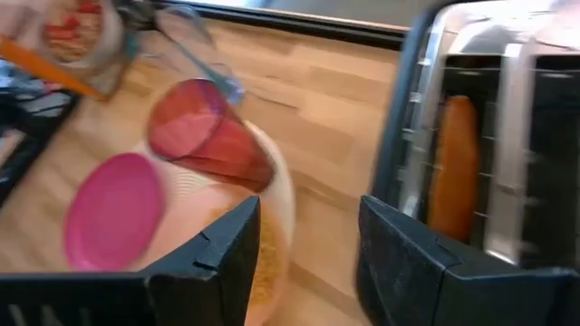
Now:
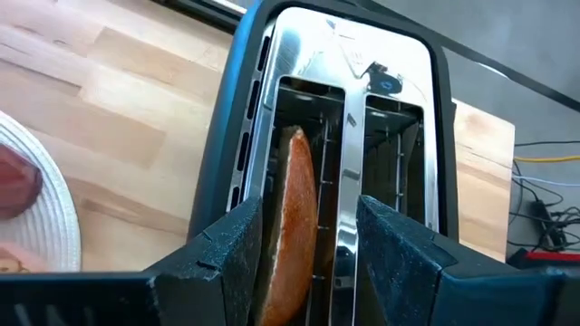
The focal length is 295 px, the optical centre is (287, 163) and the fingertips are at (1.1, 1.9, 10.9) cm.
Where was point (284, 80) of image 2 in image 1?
[448, 61]
